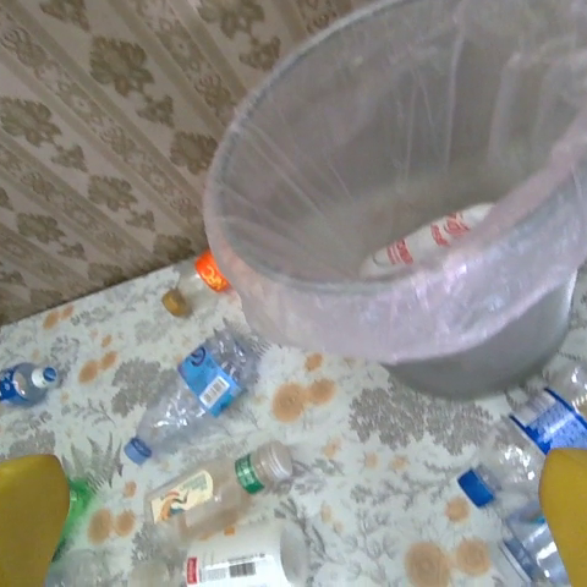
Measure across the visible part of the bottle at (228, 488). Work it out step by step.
True size ≈ 15.3 cm
Edge pixels: (158, 524), (291, 457)
Size in pixels = √((291 − 158)² + (524 − 457)²) = 149 px
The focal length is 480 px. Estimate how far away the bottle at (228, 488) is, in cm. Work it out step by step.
Depth = focal length × true size ÷ size in pixels = 480 × 15.3 ÷ 149 = 49.3 cm
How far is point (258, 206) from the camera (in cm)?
38.3
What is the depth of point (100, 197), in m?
0.666
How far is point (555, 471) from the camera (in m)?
0.089
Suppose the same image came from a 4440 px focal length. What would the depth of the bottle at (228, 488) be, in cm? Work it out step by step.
Depth = focal length × true size ÷ size in pixels = 4440 × 15.3 ÷ 149 = 455.9 cm
